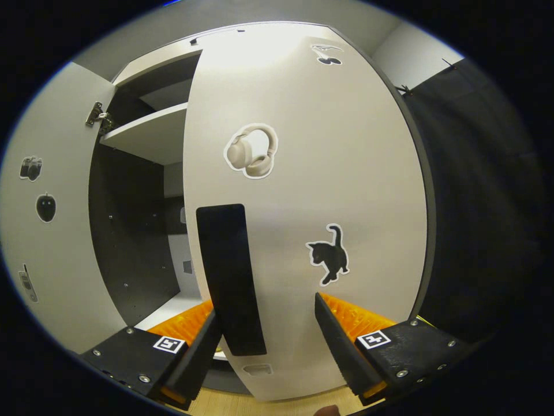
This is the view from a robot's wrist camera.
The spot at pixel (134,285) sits 28.4 centimeters from the camera.
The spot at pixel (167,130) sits 26.9 centimeters from the camera.
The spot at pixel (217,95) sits 14.3 centimeters from the camera.
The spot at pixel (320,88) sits 14.7 centimeters from the camera.
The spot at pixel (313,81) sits 14.7 centimeters from the camera.
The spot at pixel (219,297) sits 11.8 centimeters from the camera.
